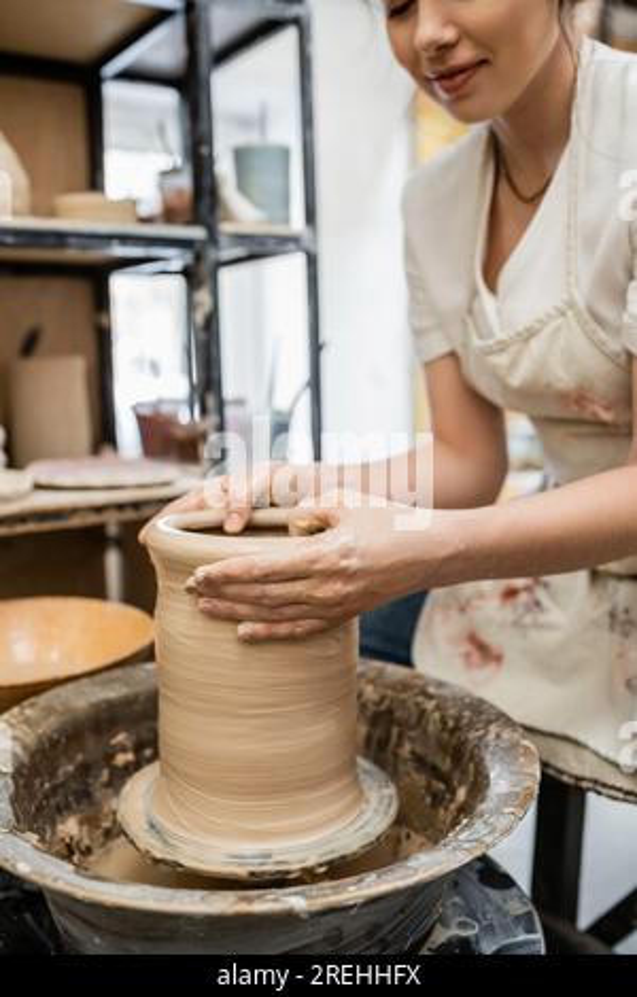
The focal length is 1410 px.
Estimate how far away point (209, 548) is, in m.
1.07
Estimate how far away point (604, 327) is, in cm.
127.3
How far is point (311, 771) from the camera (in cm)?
112.1
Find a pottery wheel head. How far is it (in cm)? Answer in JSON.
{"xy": [257, 858], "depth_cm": 110.8}
